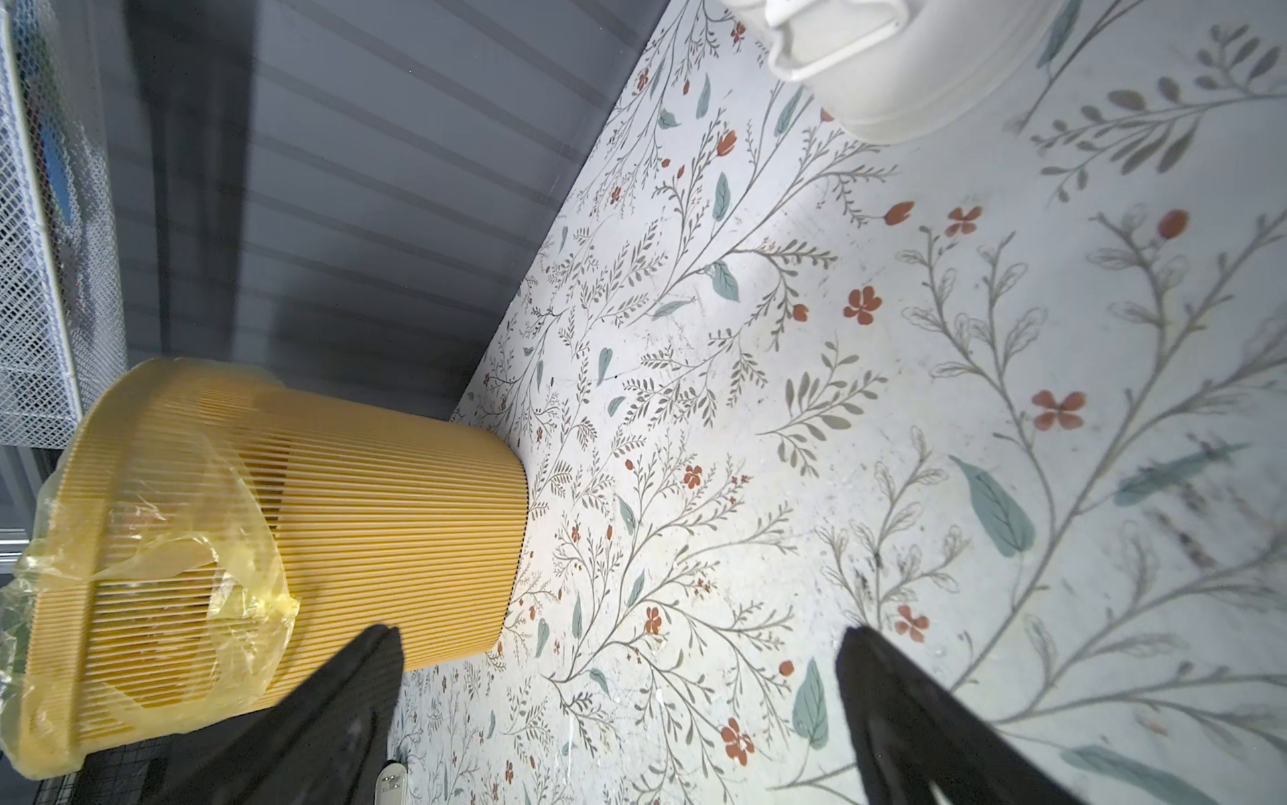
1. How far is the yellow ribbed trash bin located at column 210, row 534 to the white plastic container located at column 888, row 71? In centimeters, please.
Approximately 42.2 centimeters
